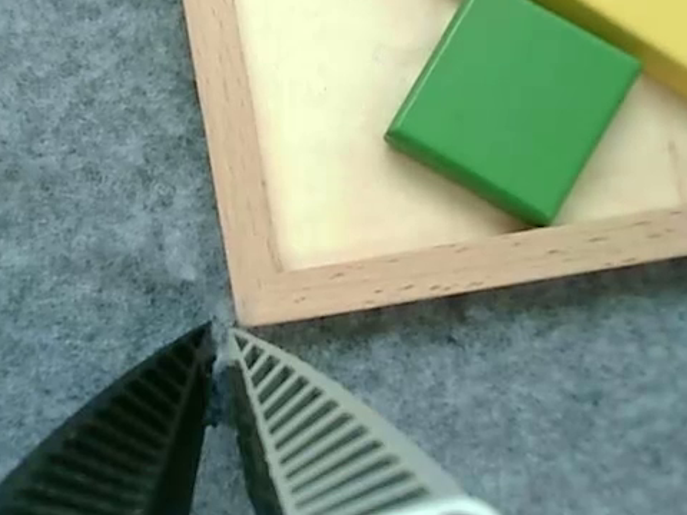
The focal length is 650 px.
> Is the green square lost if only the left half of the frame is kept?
yes
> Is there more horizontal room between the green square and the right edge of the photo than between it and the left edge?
no
